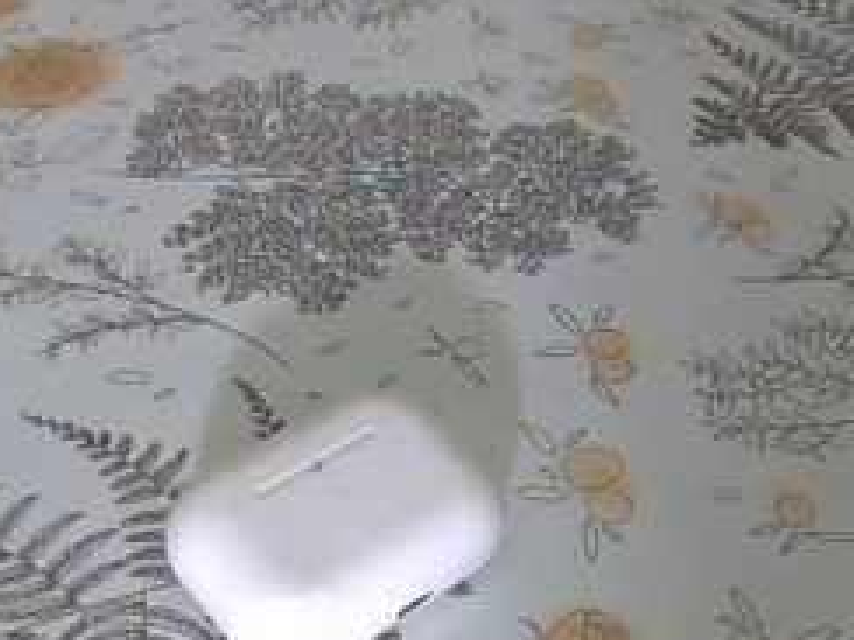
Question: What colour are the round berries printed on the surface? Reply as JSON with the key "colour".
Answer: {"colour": "orange"}

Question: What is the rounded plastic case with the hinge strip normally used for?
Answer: It is normally used for storing and charging wireless earbuds.

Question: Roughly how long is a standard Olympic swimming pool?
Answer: 50 metres

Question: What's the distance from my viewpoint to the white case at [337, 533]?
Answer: 0.244 m, roughly.

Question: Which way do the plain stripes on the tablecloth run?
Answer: The cloth isn't striped; it is printed with plants such as leaves, ferns and berries.

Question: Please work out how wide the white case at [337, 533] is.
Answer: About 0.055 m across.

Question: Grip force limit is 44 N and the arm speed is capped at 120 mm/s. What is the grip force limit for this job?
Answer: 44 N

